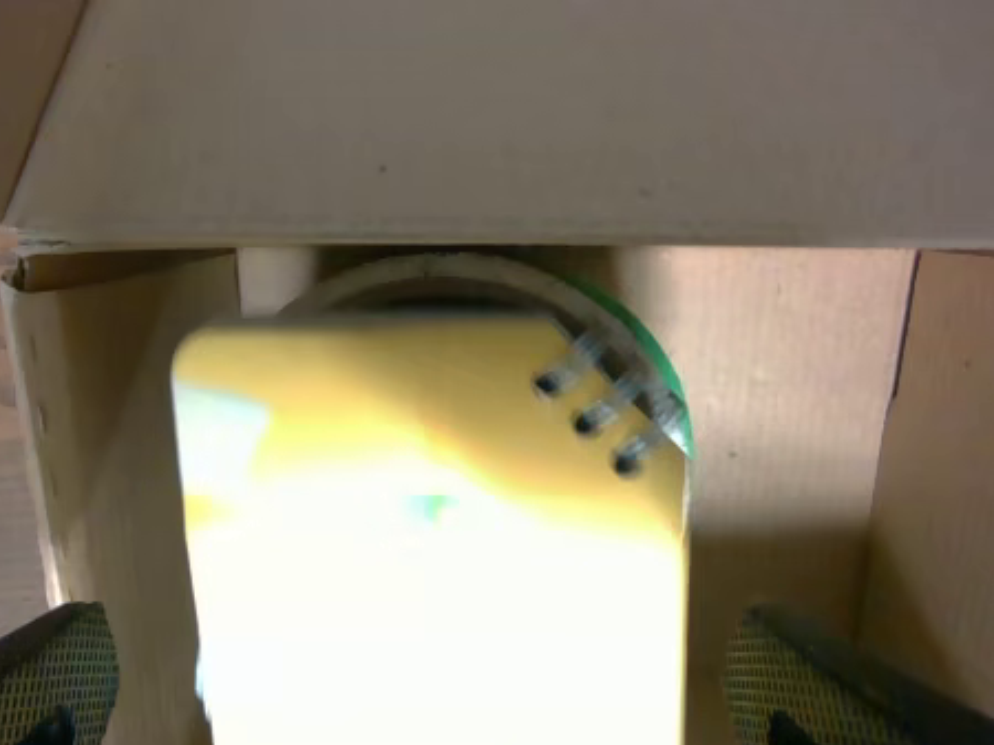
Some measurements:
Q1. in my own camera frame should I move up or down so I'm pointing straight at the box located at (166,133)
Format: JSON
A1. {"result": "up"}

Q2. Is the box located at (166,133) to the gripper's left or to its right? Format: JSON
A2. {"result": "left"}

